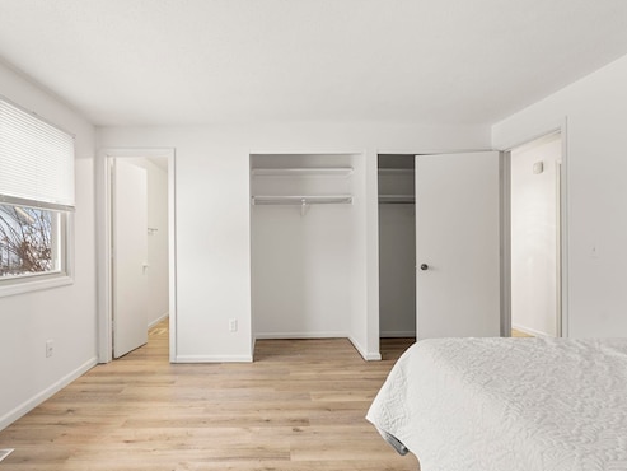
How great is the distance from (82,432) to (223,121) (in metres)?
2.67

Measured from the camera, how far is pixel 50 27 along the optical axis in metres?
1.76

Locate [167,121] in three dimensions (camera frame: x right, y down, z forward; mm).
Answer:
(-1376, -1062, 3244)

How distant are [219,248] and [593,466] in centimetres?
307

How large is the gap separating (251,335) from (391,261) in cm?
202

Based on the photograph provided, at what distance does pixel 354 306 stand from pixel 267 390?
167 cm

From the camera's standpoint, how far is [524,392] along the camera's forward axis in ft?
3.54

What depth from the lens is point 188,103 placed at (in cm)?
285

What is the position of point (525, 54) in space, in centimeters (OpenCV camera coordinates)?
(127, -109, 232)

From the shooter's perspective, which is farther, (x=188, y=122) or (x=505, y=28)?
(x=188, y=122)

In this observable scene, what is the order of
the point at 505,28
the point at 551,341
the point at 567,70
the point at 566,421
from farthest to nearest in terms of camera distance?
the point at 567,70 → the point at 505,28 → the point at 551,341 → the point at 566,421

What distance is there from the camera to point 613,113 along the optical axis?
2476mm

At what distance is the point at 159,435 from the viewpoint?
2047 mm

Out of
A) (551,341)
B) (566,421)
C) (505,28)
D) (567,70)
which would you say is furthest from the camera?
(567,70)

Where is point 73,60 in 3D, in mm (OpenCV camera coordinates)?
(-1498, -1087, 2109)

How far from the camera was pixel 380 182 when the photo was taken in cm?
459

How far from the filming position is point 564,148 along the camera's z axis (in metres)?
2.86

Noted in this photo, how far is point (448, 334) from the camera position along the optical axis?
11.7 feet

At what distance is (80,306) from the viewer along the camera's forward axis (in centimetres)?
297

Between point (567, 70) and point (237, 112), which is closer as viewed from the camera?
point (567, 70)

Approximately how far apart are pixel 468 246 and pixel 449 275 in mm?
329

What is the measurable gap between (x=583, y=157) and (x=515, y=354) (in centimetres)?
192
